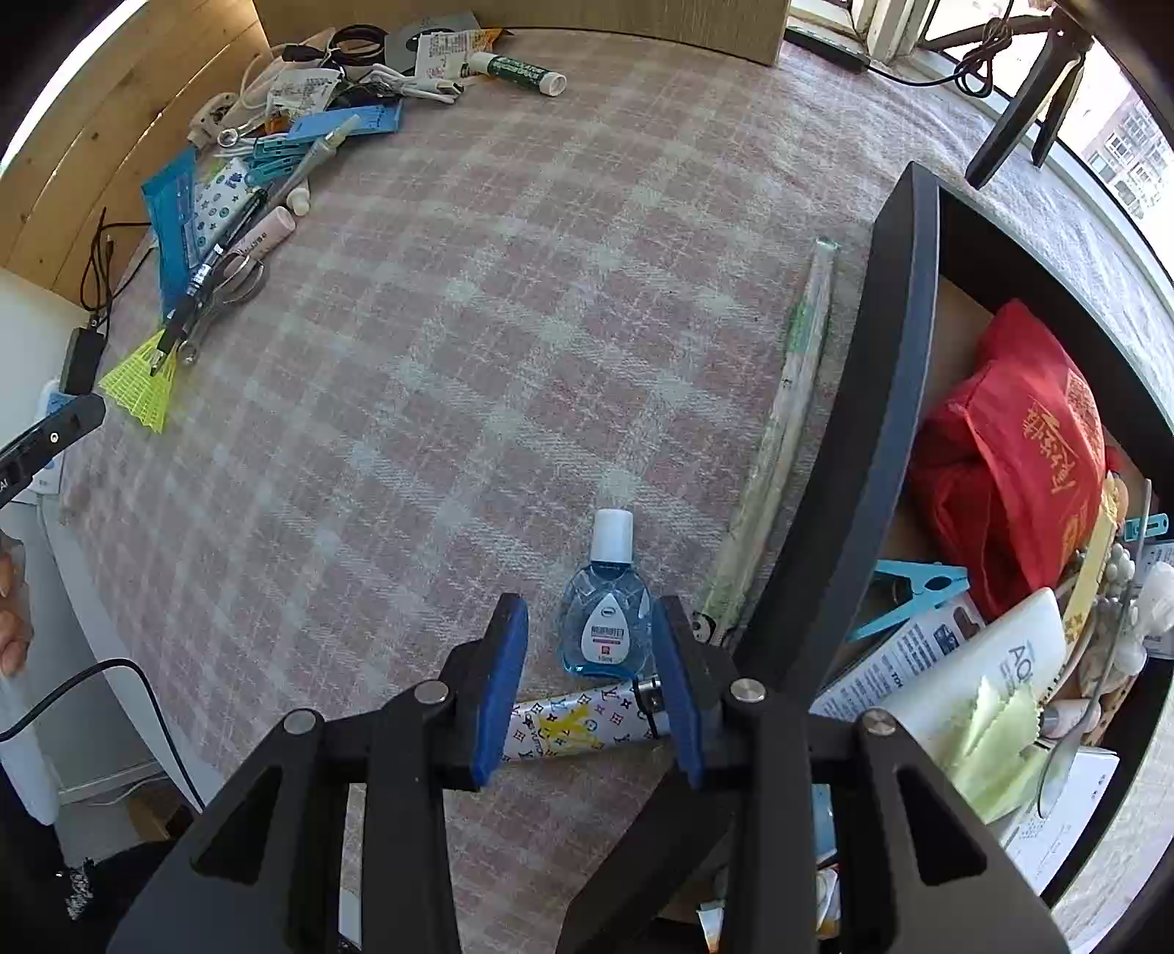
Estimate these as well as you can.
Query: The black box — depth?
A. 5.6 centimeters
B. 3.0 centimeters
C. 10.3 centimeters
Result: C
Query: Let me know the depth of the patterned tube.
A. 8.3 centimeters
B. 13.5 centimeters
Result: B
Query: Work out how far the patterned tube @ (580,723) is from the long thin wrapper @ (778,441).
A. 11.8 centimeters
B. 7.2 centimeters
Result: A
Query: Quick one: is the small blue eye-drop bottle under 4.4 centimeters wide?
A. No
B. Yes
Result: B
